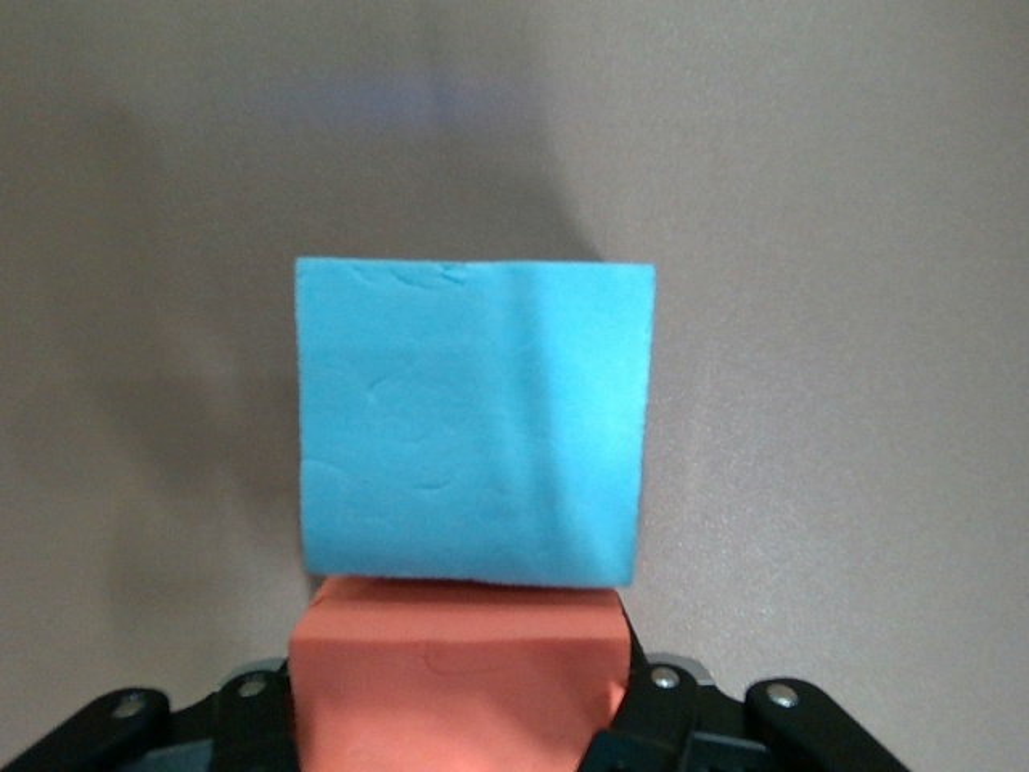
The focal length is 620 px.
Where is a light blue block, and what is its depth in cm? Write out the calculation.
Position in the image: (473, 393)
Endpoints: (301, 419), (644, 425)
Size in pixels = sqrt((644 - 301)^2 + (425 - 419)^2) = 343 px
True size: about 6.1 cm
Distance = focal length * true size / size in pixels = 620 * 6.1 / 343 = 11.0 cm
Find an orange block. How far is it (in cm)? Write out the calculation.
Position in the image: (415, 676)
Endpoints: (291, 674), (626, 674)
Size in pixels = 626 - 291 = 335 px
True size: about 5.9 cm
Distance = focal length * true size / size in pixels = 620 * 5.9 / 335 = 10.9 cm
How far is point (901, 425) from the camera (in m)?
0.164
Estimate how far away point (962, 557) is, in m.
0.169
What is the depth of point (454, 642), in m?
0.109
